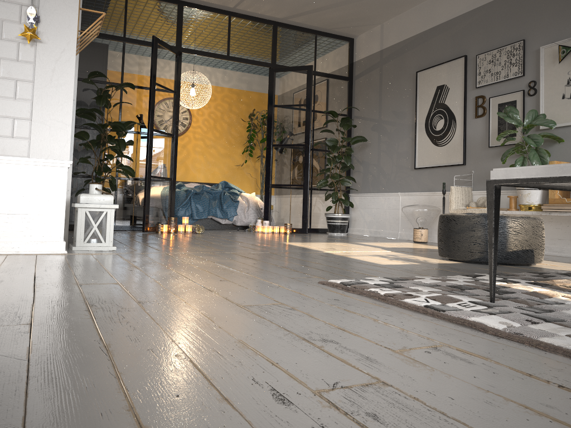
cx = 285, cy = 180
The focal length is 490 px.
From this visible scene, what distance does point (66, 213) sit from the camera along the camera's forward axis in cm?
369

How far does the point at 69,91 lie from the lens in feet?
10.5

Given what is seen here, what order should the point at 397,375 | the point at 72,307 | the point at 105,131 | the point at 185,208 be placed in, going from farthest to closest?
the point at 185,208
the point at 105,131
the point at 72,307
the point at 397,375

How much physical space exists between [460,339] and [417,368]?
0.31m

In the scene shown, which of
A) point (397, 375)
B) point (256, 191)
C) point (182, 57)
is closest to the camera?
point (397, 375)

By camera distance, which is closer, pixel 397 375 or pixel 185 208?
pixel 397 375

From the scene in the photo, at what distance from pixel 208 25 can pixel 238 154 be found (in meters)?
3.35

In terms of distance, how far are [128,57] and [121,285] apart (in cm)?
471

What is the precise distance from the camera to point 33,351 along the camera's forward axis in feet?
3.58

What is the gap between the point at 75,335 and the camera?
1234 millimetres

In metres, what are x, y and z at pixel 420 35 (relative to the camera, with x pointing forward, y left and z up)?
(6.24, -1.71, 1.83)

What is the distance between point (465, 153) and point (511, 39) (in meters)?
1.25

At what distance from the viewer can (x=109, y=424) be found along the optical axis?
745 millimetres

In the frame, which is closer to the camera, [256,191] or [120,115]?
[120,115]

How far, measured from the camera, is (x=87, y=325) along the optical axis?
134 centimetres

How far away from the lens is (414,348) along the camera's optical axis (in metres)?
1.22

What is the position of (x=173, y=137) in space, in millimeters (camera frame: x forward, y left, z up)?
(6239, 1421, 543)

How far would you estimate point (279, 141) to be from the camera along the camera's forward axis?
6.85 meters

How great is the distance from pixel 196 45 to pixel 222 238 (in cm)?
274

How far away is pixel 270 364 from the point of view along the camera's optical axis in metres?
1.06

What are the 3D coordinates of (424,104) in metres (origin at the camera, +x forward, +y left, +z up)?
(6.07, -1.71, 0.93)

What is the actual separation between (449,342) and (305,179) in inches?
214

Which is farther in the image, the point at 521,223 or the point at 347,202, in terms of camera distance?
the point at 347,202
